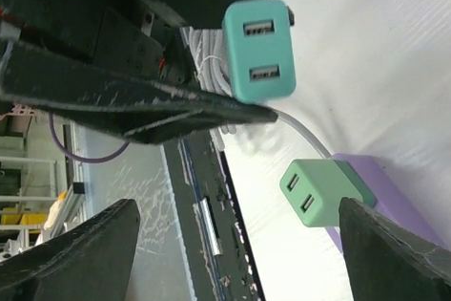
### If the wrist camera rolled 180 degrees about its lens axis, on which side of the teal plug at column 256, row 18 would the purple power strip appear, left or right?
Left.

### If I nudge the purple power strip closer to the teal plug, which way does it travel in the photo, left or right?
Left.

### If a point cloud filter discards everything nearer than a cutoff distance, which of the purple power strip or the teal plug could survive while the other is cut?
The purple power strip.

